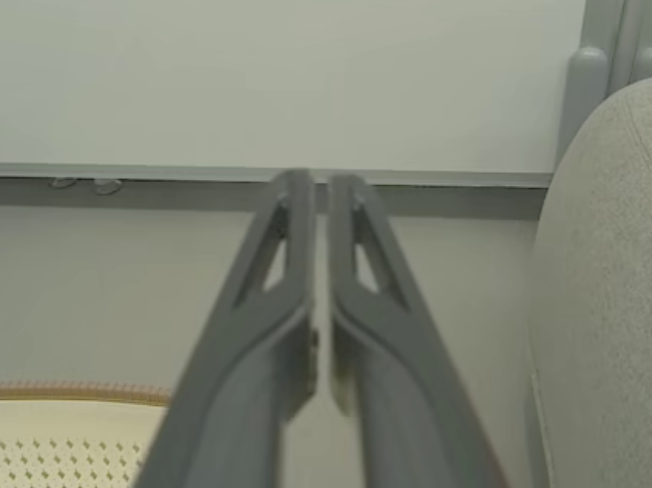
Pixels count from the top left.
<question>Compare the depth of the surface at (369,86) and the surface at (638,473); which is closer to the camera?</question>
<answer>The surface at (638,473)</answer>
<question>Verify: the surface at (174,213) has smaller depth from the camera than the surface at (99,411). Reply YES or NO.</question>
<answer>NO</answer>
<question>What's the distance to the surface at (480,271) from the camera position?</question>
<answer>866 millimeters</answer>
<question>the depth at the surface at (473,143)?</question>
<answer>861 millimeters</answer>
